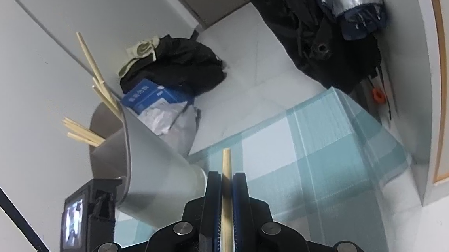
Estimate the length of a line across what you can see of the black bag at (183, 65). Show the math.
True span ≈ 53.5 cm
Edges: (133, 64), (222, 67)
Span in the image = sqrt((222 - 133)^2 + (67 - 64)^2) = 89 px
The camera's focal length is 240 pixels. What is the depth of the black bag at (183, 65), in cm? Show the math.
Depth = focal length * true span / span in the image = 240 * 53.5 / 89 = 144.3 cm
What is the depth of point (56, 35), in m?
1.135
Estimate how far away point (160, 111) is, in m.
1.330
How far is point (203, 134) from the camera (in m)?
1.251
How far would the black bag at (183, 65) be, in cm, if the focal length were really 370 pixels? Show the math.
Depth = focal length * true span / span in the image = 370 * 53.5 / 89 = 222.4 cm
